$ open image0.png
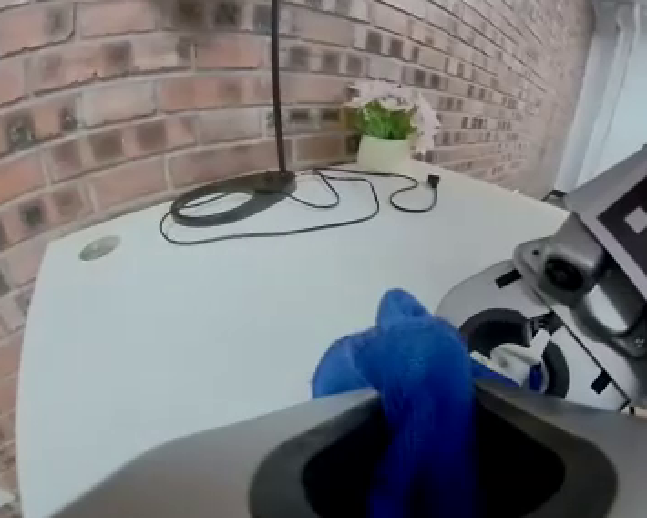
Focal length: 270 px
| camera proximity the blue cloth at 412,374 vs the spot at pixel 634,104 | The blue cloth at 412,374 |
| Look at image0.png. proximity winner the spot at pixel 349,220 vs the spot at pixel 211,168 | The spot at pixel 349,220 |
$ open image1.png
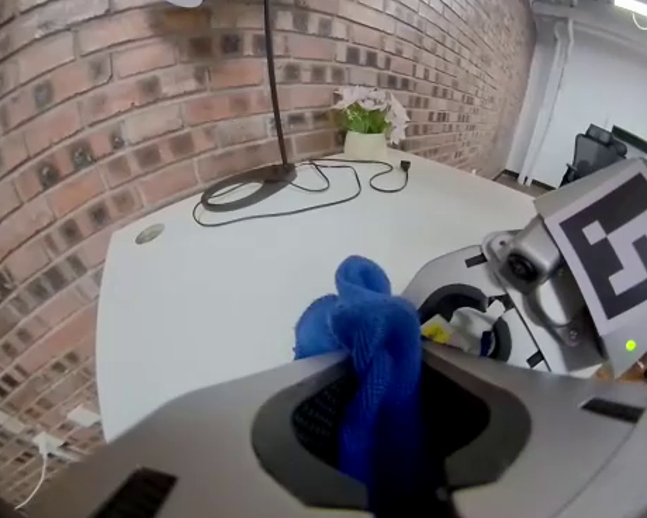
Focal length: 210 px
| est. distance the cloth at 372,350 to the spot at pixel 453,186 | 46.6 centimeters |
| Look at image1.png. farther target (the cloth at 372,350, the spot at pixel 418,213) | The spot at pixel 418,213 |
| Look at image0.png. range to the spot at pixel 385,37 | 52.8 centimeters |
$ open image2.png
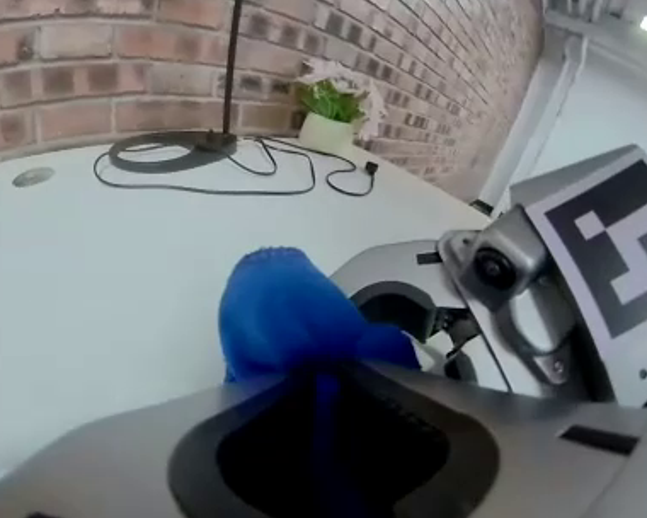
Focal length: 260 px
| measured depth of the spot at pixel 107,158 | 28.5 centimeters |
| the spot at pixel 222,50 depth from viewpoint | 35.3 centimeters |
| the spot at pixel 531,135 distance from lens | 234.8 centimeters |
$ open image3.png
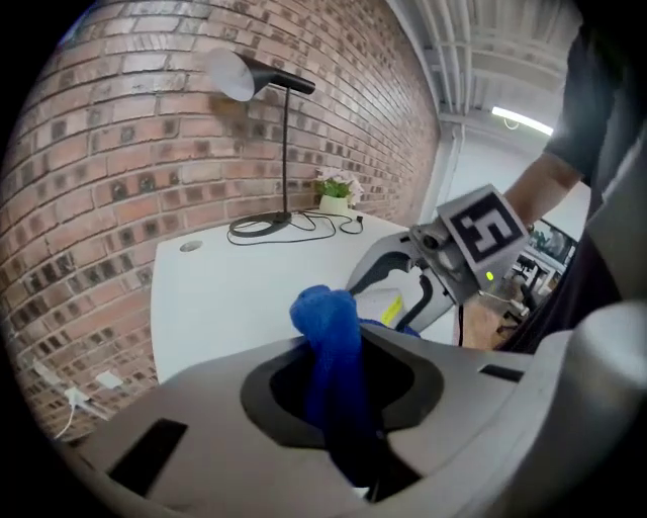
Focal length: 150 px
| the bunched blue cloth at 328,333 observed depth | 8.7 centimeters |
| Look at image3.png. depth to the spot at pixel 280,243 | 35.8 centimeters |
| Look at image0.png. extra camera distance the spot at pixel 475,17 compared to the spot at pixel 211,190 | 14.8 centimeters |
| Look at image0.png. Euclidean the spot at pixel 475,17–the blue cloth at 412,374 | 108.5 centimeters |
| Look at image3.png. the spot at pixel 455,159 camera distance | 229.9 centimeters |
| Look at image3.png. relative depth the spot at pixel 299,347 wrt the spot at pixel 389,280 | -21.4 centimeters |
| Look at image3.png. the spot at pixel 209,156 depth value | 29.9 centimeters |
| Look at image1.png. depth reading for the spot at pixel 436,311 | 12.8 centimeters |
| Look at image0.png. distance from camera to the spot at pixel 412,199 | 45.7 centimeters |
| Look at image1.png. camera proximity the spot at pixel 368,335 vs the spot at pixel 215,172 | The spot at pixel 368,335 |
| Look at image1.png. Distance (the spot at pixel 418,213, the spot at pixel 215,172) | 43.8 centimeters |
